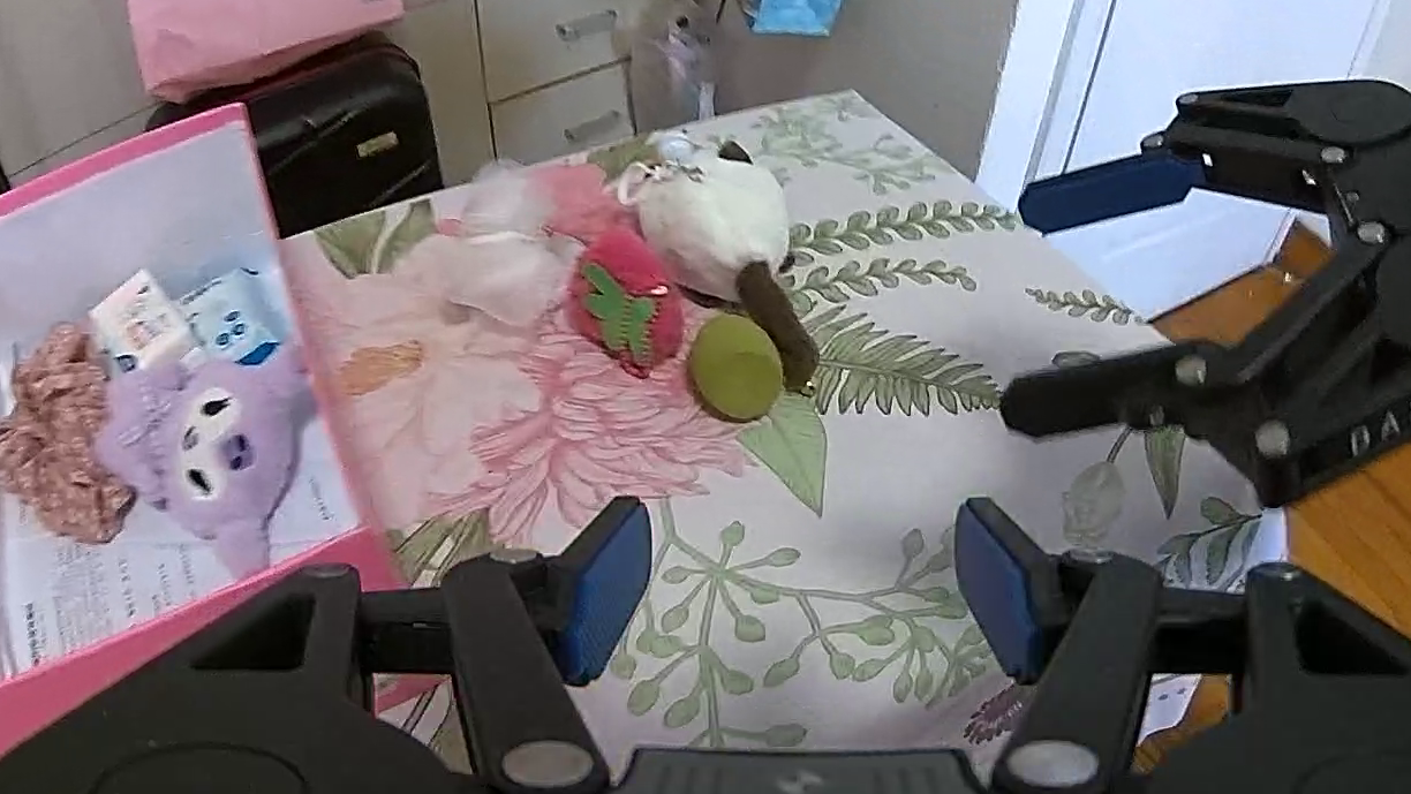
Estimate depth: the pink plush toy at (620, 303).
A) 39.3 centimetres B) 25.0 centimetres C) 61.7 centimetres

A)

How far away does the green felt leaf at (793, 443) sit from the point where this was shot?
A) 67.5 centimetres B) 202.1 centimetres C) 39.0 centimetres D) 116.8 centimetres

C)

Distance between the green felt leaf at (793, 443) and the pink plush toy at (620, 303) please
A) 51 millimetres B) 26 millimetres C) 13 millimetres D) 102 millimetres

D)

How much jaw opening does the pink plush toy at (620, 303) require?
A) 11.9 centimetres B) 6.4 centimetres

B)

